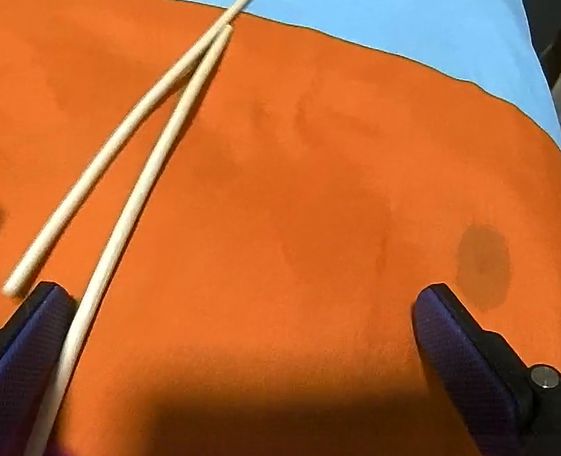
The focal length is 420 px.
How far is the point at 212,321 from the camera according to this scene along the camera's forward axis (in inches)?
4.63

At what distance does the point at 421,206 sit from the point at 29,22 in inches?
8.13

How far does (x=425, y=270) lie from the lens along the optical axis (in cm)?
13.3

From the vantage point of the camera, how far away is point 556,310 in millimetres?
129

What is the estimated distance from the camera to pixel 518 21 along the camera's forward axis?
0.712 feet

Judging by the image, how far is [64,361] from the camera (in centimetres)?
10.2

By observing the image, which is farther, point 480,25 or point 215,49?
point 480,25

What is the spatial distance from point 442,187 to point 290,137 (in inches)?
2.36

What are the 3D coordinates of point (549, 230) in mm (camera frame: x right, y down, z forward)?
(109, 5, 146)

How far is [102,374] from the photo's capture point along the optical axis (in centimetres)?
10.6

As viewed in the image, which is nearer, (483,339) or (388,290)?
(483,339)

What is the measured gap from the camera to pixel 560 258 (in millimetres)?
141

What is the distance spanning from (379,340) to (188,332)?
0.180 feet

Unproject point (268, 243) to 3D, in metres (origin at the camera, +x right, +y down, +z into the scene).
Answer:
(-0.004, 0.005, 0.132)

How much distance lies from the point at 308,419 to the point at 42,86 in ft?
0.540

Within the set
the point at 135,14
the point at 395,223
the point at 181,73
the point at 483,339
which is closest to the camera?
the point at 483,339

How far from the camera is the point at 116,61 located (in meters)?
0.166

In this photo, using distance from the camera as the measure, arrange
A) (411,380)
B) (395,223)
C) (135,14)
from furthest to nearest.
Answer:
(135,14), (395,223), (411,380)

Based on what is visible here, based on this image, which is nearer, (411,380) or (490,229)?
(411,380)

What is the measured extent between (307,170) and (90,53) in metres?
0.114

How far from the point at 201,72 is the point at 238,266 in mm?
83

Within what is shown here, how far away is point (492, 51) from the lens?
0.190m

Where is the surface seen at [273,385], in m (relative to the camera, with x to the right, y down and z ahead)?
(-0.001, 0.043, 0.110)
